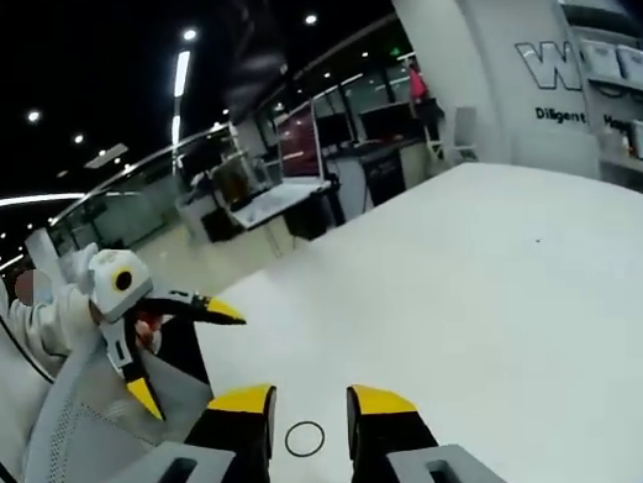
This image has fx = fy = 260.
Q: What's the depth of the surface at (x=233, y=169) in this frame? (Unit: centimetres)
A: 389.1
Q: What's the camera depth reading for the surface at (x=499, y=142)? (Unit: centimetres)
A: 175.4
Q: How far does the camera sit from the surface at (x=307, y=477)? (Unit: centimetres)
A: 17.1
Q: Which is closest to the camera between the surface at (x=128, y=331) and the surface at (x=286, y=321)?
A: surface at (x=128, y=331)
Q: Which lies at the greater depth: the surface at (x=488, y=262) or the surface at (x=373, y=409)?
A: surface at (x=488, y=262)
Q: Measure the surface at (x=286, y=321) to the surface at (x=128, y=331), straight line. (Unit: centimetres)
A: 25.0
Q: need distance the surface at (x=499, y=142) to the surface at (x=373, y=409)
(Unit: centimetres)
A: 244.0
